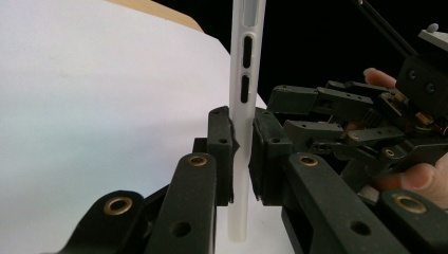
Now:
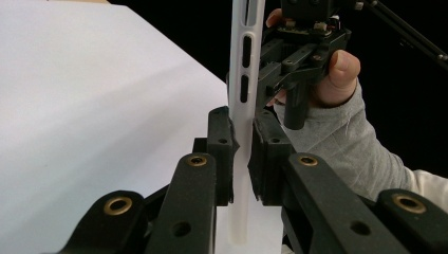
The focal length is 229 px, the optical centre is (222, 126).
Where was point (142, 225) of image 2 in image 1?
on the gripper
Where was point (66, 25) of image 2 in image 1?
[172, 42]
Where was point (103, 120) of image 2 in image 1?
[181, 129]
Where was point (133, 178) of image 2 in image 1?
hidden
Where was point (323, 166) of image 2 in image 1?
on the gripper
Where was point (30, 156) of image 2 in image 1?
[121, 140]
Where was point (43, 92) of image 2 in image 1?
[144, 90]
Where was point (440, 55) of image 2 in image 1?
out of view
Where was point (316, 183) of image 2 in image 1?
on the gripper
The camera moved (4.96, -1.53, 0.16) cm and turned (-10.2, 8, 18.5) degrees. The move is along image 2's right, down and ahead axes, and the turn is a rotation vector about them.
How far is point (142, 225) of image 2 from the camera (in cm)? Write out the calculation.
Match in image 1: it moves with the camera, so can't triangulate
Estimated depth ~ 5.8 cm
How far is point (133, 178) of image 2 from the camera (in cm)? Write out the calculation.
Match in image 1: hidden, so can't triangulate
Estimated depth ~ 24.4 cm
